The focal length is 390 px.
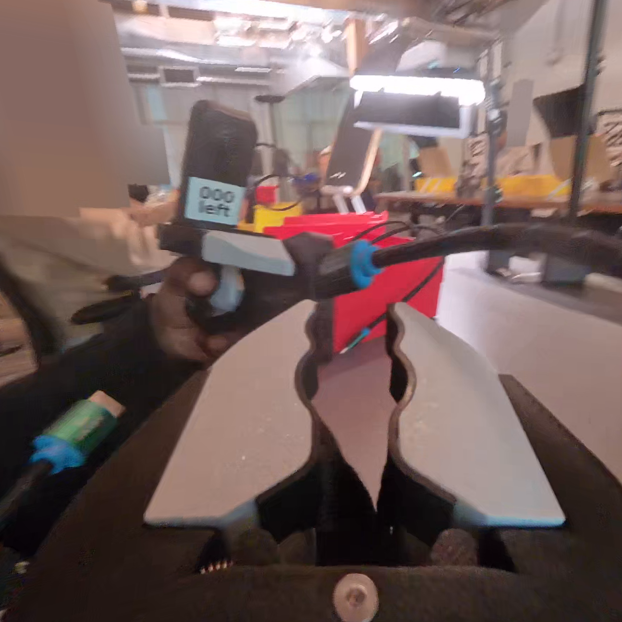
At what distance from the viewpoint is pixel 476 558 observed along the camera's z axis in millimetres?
56

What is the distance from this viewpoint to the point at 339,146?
137.2 centimetres

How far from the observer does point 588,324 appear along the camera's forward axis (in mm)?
468

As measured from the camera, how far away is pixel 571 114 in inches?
67.66

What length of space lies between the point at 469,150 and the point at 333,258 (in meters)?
4.268

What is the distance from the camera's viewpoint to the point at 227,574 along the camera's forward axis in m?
0.052

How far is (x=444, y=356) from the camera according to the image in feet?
0.314

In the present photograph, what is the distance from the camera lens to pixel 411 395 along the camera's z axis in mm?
85

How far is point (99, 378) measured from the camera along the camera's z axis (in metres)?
0.317

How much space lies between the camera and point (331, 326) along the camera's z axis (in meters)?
0.204

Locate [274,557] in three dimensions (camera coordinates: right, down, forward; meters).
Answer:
(-0.005, 0.037, 0.056)

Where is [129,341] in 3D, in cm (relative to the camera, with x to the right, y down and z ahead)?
(-13.6, 2.7, 32.0)

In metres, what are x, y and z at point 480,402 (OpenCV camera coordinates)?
(0.038, 0.021, 0.081)
